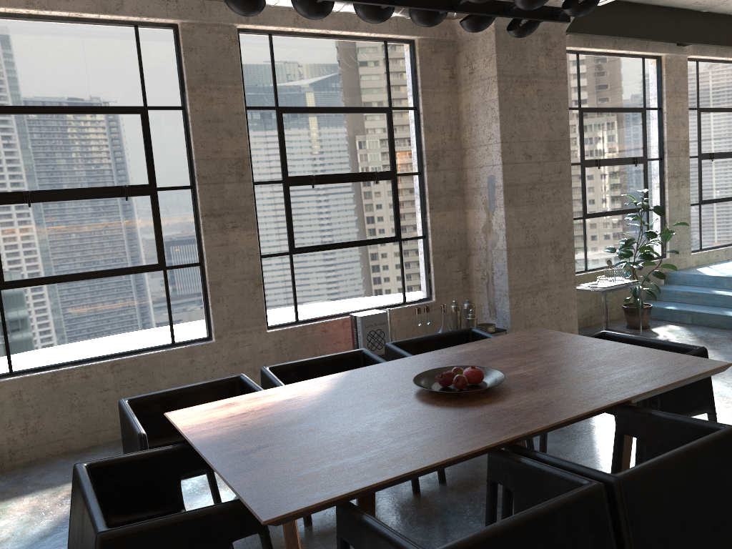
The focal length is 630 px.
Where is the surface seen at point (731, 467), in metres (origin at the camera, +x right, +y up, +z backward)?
(1.32, -0.70, -2.29)

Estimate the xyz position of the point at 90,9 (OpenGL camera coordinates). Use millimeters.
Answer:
(-1975, 1898, -4543)

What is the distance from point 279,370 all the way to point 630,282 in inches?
179

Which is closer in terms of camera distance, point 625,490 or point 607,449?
point 625,490

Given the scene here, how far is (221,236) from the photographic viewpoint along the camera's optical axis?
17.0ft

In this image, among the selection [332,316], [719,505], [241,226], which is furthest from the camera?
[332,316]

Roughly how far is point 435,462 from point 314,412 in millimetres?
783

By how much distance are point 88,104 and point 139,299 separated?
4.94 feet

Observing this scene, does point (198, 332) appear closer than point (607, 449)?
No

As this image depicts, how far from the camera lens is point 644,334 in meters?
6.81

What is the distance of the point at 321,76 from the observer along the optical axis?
562 cm

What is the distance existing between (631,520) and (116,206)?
4145mm

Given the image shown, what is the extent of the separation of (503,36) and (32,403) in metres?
4.96

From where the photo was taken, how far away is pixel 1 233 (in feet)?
14.7

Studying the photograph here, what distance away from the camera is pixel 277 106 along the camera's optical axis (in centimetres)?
542

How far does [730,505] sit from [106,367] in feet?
13.6

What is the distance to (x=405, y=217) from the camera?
616 cm

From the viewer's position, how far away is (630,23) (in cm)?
719

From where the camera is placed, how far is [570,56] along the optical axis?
714cm

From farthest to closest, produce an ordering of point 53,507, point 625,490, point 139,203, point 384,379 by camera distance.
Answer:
1. point 139,203
2. point 53,507
3. point 384,379
4. point 625,490

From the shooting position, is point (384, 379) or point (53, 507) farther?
point (53, 507)

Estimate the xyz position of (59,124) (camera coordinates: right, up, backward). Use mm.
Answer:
(-2227, 1089, -4610)

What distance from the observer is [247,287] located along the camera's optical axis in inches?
210
